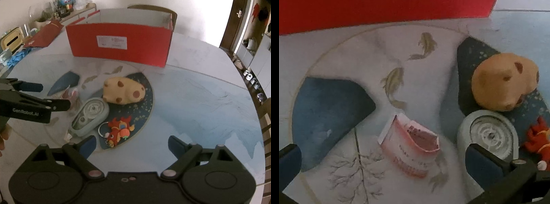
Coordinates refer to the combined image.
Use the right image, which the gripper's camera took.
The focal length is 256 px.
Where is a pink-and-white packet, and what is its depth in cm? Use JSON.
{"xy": [410, 147], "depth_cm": 14.8}
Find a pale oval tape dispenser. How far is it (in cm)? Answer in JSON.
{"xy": [488, 136], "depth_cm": 17.1}
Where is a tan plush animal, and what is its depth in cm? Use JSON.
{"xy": [505, 81], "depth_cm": 17.2}
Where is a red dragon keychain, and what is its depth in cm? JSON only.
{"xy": [543, 143], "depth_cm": 16.9}
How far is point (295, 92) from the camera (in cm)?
20.1
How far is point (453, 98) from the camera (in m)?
0.208
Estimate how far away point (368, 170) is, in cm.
16.2
